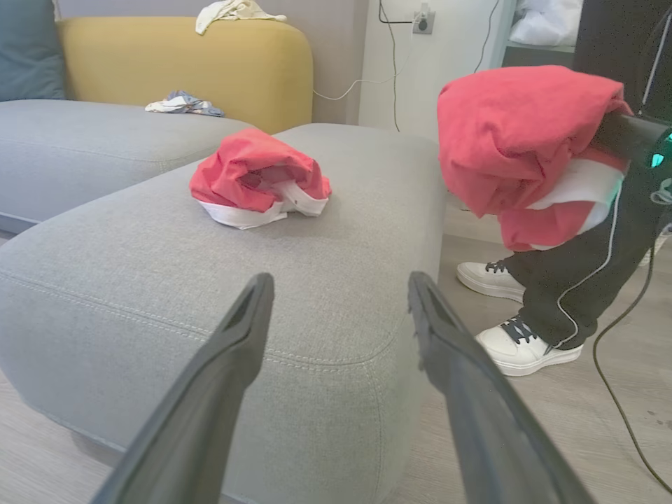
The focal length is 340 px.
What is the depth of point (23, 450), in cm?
51.8
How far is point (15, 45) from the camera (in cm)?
125.4
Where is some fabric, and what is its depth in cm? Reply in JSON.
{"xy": [111, 285], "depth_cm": 35.3}
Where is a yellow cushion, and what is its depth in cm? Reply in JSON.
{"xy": [136, 58], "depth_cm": 128.7}
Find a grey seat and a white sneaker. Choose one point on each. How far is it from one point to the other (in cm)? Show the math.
Grey seat: at (8, 159), depth: about 86.7 cm
White sneaker: at (522, 354), depth: about 74.5 cm
Difference across the image: about 136.3 cm
Depth difference = 86.7 - 74.5 = 12.2 cm
Straight-line distance = sqrt(difference across the image^2 + depth difference^2) = sqrt(136.3^2 + 12.2^2) = 136.8 cm
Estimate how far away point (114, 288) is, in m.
0.35
